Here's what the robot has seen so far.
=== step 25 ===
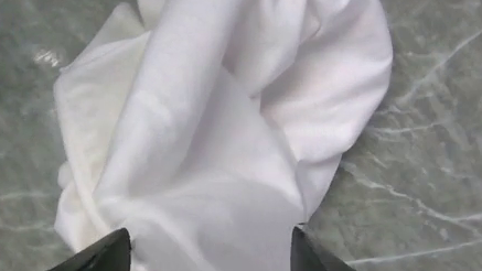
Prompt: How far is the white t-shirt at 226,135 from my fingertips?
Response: 110 mm

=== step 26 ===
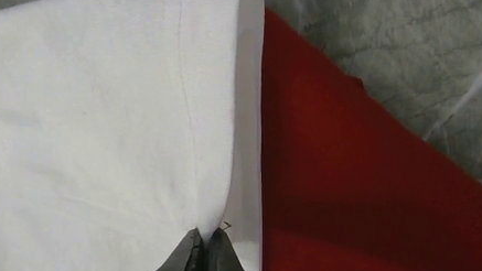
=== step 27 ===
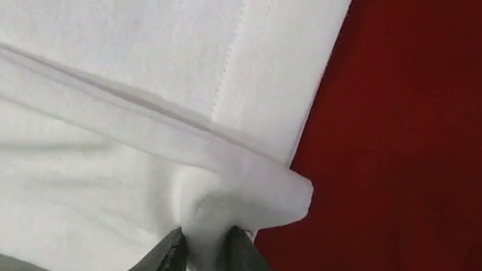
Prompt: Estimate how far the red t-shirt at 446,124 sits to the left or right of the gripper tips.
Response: 68 mm to the right

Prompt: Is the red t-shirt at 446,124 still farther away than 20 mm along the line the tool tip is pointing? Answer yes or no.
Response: no

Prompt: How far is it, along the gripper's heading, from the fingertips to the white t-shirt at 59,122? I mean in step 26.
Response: 46 mm

